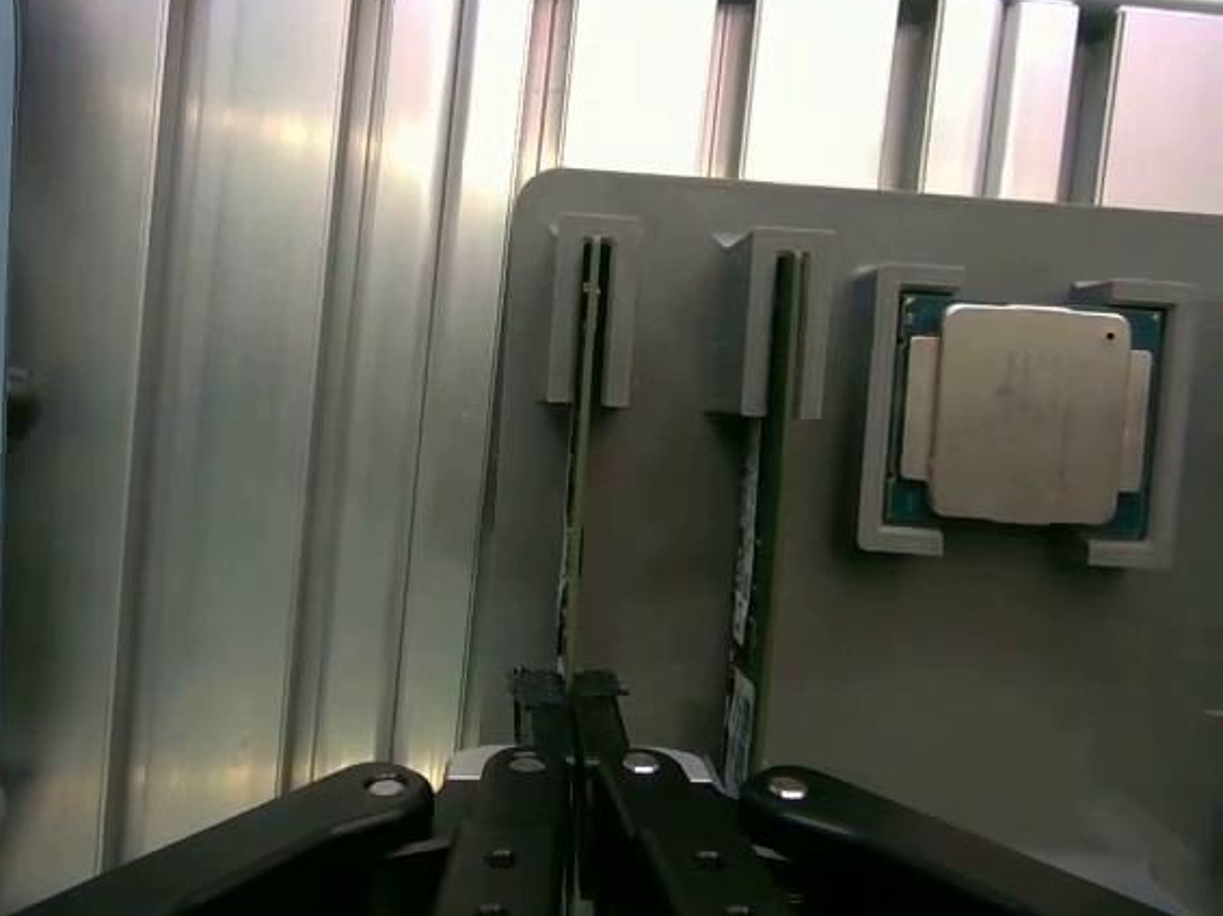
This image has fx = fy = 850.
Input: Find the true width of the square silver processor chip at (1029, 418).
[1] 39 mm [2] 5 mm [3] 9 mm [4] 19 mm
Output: 1
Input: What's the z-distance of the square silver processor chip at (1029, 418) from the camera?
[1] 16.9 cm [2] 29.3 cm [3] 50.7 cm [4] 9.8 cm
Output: 1
